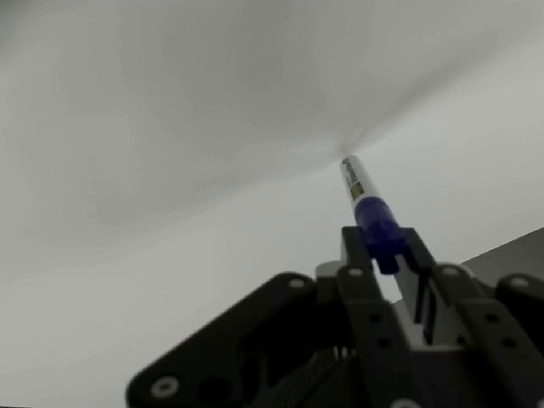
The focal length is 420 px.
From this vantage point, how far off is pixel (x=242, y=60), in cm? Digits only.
22.3
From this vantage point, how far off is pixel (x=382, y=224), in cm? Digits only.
16.2
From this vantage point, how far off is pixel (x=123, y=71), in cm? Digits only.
21.8
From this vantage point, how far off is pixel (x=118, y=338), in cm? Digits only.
45.0
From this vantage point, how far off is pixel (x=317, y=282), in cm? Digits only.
12.6
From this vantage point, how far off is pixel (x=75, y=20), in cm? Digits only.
19.5
